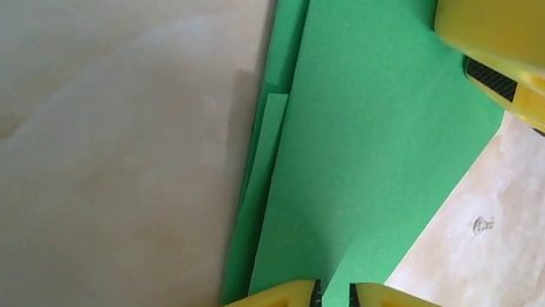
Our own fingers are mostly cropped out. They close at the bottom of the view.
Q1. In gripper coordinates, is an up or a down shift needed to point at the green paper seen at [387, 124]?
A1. up

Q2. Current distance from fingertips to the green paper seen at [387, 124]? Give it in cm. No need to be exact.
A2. 4 cm

